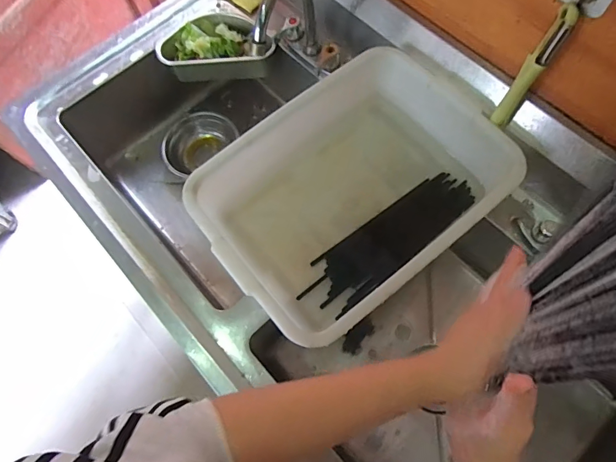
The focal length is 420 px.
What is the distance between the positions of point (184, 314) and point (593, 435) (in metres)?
0.670

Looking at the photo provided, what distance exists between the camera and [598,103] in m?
0.519

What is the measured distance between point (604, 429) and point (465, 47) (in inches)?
24.87

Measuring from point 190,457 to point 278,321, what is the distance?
0.745 feet

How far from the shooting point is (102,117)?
80.6 centimetres

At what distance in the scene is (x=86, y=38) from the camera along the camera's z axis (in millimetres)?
1391

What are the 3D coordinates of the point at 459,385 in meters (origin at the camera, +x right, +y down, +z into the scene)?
(0.121, 0.123, 0.334)

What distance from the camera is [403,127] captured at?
26.65 inches

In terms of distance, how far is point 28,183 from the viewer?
145.1 cm

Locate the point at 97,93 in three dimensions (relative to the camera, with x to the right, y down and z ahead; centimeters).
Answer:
(-38.5, -25.2, 76.5)

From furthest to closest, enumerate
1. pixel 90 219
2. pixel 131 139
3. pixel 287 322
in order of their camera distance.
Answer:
pixel 131 139 → pixel 90 219 → pixel 287 322

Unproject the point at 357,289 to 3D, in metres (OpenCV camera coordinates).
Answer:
(0.072, 0.084, 0.606)

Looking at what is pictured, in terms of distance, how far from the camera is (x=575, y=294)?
0.288 meters

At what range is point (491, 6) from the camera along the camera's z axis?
0.544 meters

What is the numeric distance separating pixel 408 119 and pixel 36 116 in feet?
2.111

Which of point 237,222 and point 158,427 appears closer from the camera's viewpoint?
point 158,427

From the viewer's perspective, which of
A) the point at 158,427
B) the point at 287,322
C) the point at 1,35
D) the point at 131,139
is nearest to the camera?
the point at 158,427

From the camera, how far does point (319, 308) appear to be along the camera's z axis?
606 mm

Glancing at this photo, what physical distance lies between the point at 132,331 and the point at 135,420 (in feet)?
3.718

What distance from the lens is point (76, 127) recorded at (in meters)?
0.778

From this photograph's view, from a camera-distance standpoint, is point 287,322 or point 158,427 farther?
point 287,322

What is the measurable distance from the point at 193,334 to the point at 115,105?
490 millimetres

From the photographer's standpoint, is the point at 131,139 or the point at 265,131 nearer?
the point at 265,131
